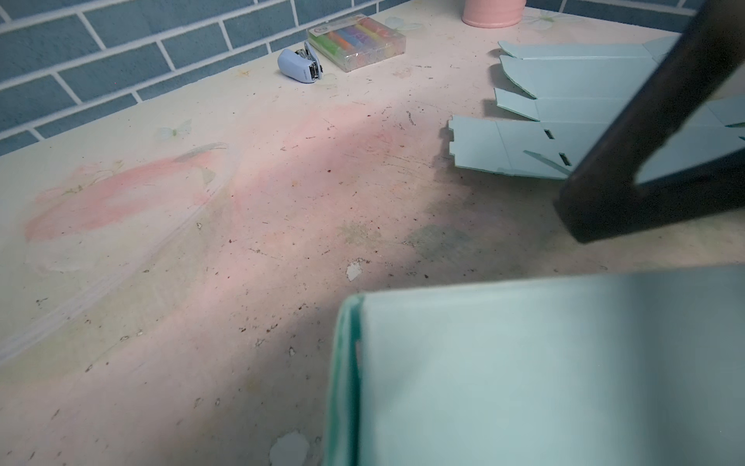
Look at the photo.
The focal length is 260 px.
Verify: width of the stapler > 2 cm? Yes or no? Yes
How far away does the stapler sit from the point where this was shot (centimetres)? The depth is 34.0 cm.
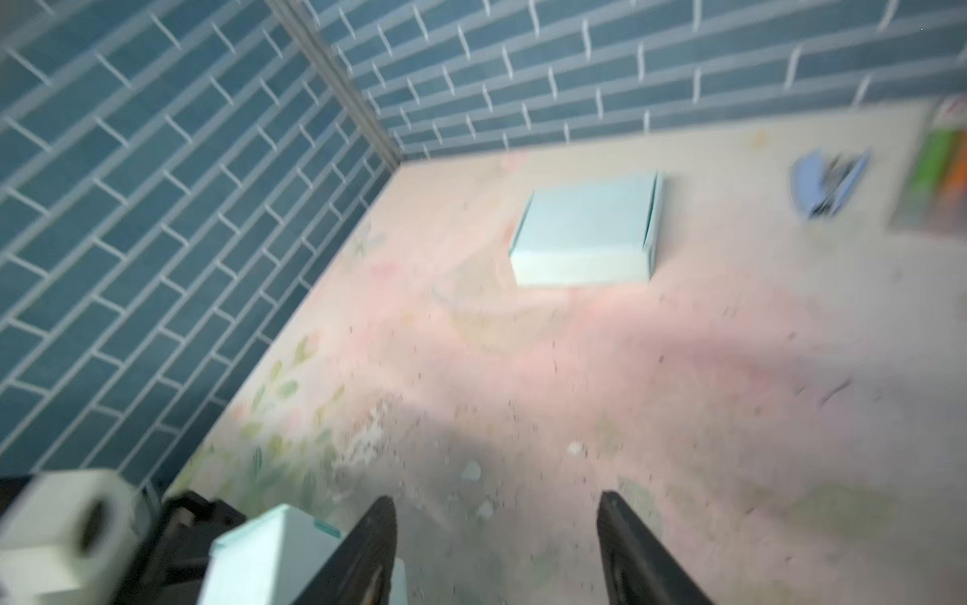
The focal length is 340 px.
Verify: width of the finished light blue box > 7 cm? Yes or no? Yes
How far away does the finished light blue box sit from the point where this was shot (centimetres)? The depth is 36.6 cm.
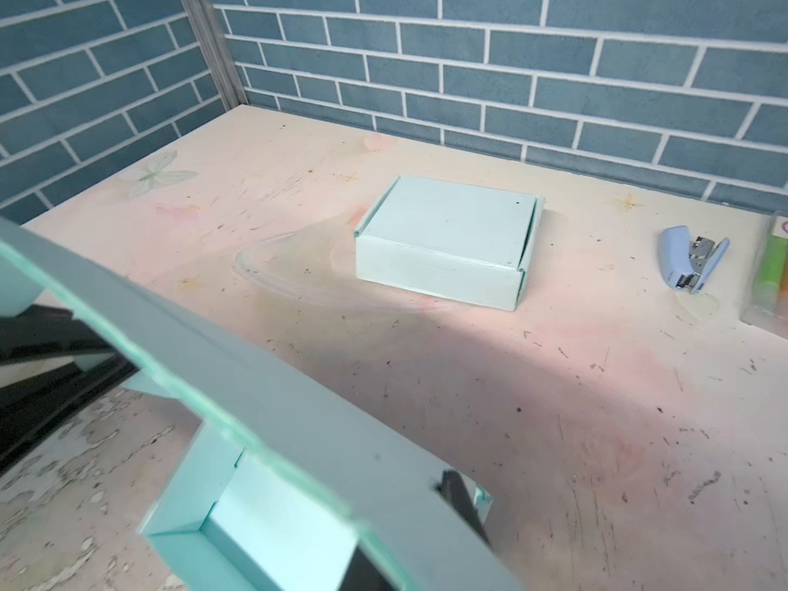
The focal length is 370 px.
Verify: width of the closed teal box > 20 cm? Yes or no? No
How far away does the small blue stapler sit from the point where this was shot (centimetres)? The depth is 31.6 cm.
